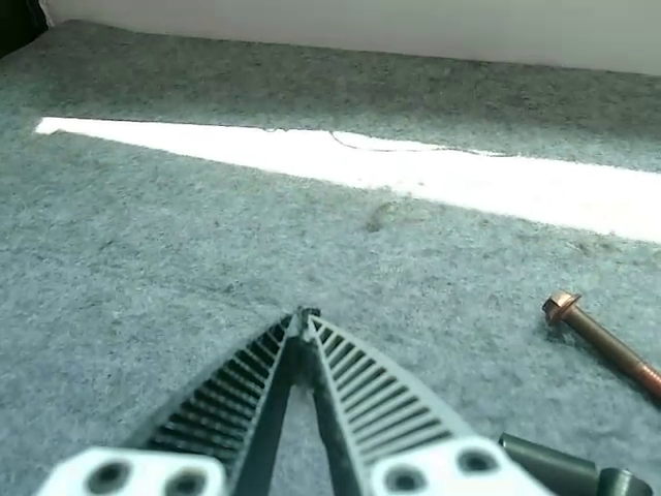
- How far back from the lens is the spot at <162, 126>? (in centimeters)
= 37.1
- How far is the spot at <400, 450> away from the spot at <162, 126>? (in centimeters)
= 35.1
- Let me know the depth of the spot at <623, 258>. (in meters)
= 0.259
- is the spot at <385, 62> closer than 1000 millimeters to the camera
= yes
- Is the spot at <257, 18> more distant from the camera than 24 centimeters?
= yes
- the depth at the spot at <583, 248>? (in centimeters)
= 26.5
